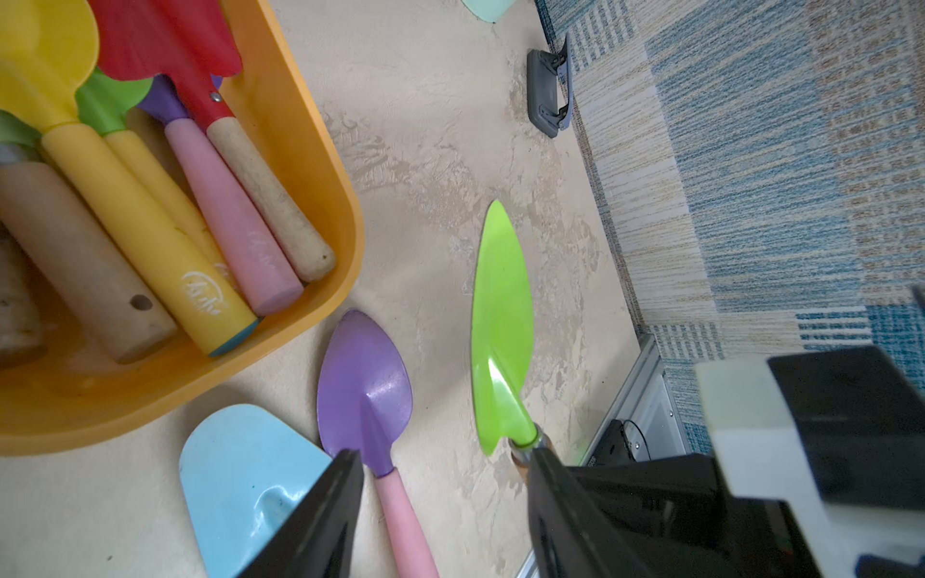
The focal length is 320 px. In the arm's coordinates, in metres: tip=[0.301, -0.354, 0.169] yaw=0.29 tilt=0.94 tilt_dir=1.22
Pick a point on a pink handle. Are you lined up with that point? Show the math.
Pink handle: pixel (271, 285)
Where the gripper would land, going straight down: (300, 410)
Offset right in the image ≈ -0.035 m
Offset up in the image ≈ 0.061 m
Image right, in the arm's axes = (cos(yaw), sin(yaw)) = (cos(0.29), sin(0.29)) = (0.958, 0.286)
Image up, in the arm's axes = (-sin(yaw), cos(yaw)) = (-0.286, 0.958)
Move = offset right × image right + offset up × image up = -0.035 × (0.958, 0.286) + 0.061 × (-0.286, 0.958) = (-0.051, 0.048) m
New position = tip + move = (0.301, -0.354) + (-0.051, 0.048) = (0.250, -0.306) m
Distance to move = √((-0.051)² + 0.048²) = 0.070 m
Lined up (within 0.02 m)? 0.070 ≥ 0.02, so no
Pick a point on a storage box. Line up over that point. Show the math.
Storage box: pixel (72, 398)
Where the gripper would land, going straight down: (300, 410)
Offset right in the image ≈ -0.097 m
Offset up in the image ≈ 0.013 m
Image right, in the arm's axes = (cos(yaw), sin(yaw)) = (cos(0.29), sin(0.29)) = (0.958, 0.286)
Image up, in the arm's axes = (-sin(yaw), cos(yaw)) = (-0.286, 0.958)
Move = offset right × image right + offset up × image up = -0.097 × (0.958, 0.286) + 0.013 × (-0.286, 0.958) = (-0.097, -0.015) m
New position = tip + move = (0.301, -0.354) + (-0.097, -0.015) = (0.204, -0.369) m
Distance to move = √((-0.097)² + (-0.015)²) = 0.098 m
Lined up before the move (within 0.02 m)? 0.098 ≥ 0.02, so no
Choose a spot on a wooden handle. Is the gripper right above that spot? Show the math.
Wooden handle: pixel (306, 249)
Where the gripper would land, going straight down: (300, 410)
Offset right in the image ≈ -0.021 m
Offset up in the image ≈ 0.081 m
Image right, in the arm's axes = (cos(yaw), sin(yaw)) = (cos(0.29), sin(0.29)) = (0.958, 0.286)
Image up, in the arm's axes = (-sin(yaw), cos(yaw)) = (-0.286, 0.958)
Move = offset right × image right + offset up × image up = -0.021 × (0.958, 0.286) + 0.081 × (-0.286, 0.958) = (-0.043, 0.072) m
New position = tip + move = (0.301, -0.354) + (-0.043, 0.072) = (0.258, -0.282) m
Distance to move = √((-0.043)² + 0.072²) = 0.084 m
Lined up (within 0.02 m)? 0.084 ≥ 0.02, so no
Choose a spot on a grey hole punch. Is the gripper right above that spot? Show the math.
Grey hole punch: pixel (550, 119)
Where the gripper would land, going straight down: (300, 410)
Offset right in the image ≈ 0.269 m
Offset up in the image ≈ 0.317 m
Image right, in the arm's axes = (cos(yaw), sin(yaw)) = (cos(0.29), sin(0.29)) = (0.958, 0.286)
Image up, in the arm's axes = (-sin(yaw), cos(yaw)) = (-0.286, 0.958)
Move = offset right × image right + offset up × image up = 0.269 × (0.958, 0.286) + 0.317 × (-0.286, 0.958) = (0.167, 0.381) m
New position = tip + move = (0.301, -0.354) + (0.167, 0.381) = (0.468, 0.027) m
Distance to move = √(0.167² + 0.381²) = 0.416 m
Lined up (within 0.02 m)? 0.416 ≥ 0.02, so no
